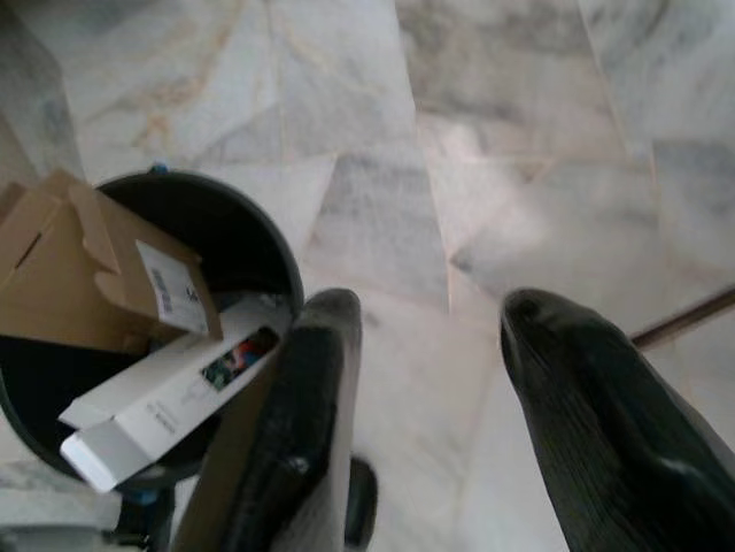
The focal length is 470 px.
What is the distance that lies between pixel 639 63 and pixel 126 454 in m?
0.914

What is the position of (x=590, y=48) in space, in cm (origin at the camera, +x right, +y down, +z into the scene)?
(37.9, -36.6, 78.4)

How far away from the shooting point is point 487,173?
74.5 centimetres

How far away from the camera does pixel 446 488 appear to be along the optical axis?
655 mm

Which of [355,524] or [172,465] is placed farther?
[355,524]

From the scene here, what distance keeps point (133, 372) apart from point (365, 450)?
333 mm

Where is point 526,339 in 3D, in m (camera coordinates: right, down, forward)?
(0.029, 0.013, 0.083)

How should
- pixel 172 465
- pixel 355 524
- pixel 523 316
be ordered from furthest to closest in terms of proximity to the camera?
pixel 355 524 → pixel 172 465 → pixel 523 316

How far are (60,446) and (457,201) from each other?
0.593m

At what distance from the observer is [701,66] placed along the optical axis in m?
0.769

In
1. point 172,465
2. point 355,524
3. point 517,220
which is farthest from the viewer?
point 517,220

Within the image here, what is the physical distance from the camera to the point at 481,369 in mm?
683

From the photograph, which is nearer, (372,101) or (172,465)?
(172,465)

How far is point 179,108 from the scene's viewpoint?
816 mm

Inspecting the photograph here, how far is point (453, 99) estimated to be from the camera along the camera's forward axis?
30.59 inches

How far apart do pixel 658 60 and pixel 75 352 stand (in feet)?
3.133

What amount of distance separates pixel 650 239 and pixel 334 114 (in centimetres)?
53.9

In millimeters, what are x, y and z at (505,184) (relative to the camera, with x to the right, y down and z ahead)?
(222, -130, 740)

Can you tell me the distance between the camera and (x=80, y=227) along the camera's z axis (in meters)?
0.449

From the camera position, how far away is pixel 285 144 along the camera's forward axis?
0.782m

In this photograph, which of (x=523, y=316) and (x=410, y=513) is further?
(x=410, y=513)

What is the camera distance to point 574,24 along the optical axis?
0.795 metres

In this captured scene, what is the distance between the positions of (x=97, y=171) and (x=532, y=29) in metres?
0.791
